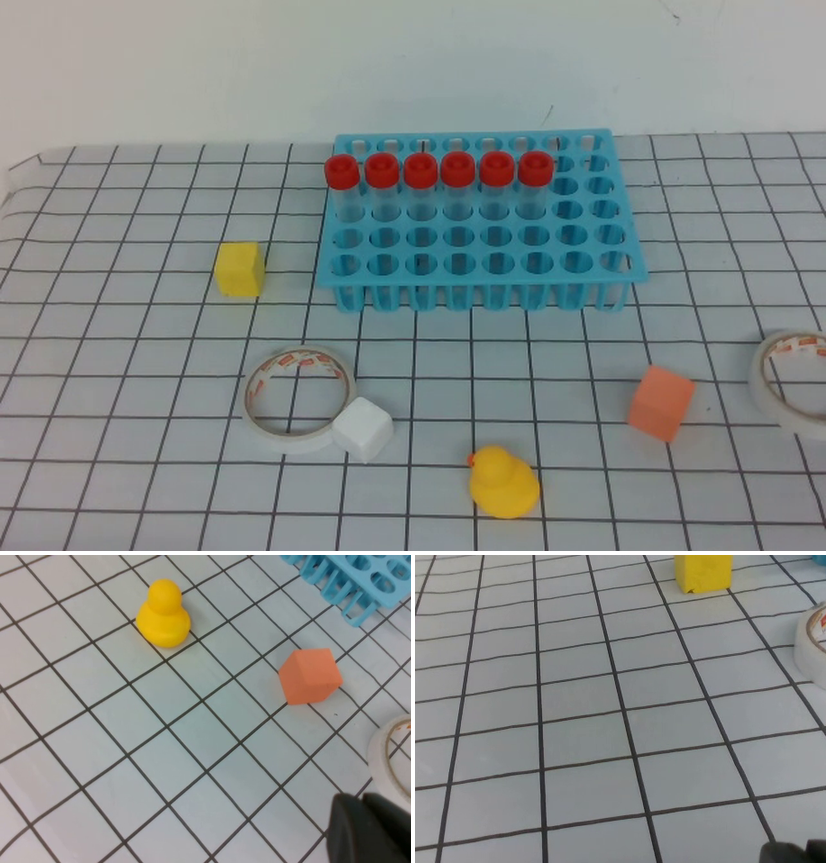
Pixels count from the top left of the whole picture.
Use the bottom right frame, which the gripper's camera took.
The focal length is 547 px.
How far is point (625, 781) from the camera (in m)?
0.294
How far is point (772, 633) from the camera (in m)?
0.401
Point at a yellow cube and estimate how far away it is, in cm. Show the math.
Location: (702, 558)
Edges: (675, 559), (731, 559)
Size in pixels = 731 − 675 = 56 px
True size ≈ 4.7 cm
Distance from the camera = focal length × true size / size in pixels = 547 × 4.7 / 56 = 45.9 cm
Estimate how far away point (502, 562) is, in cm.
56.4
